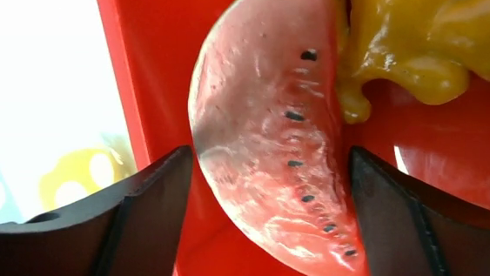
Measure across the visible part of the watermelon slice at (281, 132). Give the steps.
True span ~ 5.5 cm
Edge pixels: (194, 144), (341, 124)
Span in pixels = sqrt((341 - 194)**2 + (144 - 124)**2) = 148 px
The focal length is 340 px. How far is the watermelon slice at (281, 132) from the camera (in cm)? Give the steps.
Depth = focal length * true span / span in pixels = 340 * 5.5 / 148 = 12.6 cm
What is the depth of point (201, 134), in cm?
12.7
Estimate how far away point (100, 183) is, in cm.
30.9
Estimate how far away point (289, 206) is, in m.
0.129
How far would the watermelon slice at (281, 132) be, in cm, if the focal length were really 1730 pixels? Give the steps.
Depth = focal length * true span / span in pixels = 1730 * 5.5 / 148 = 64.3 cm
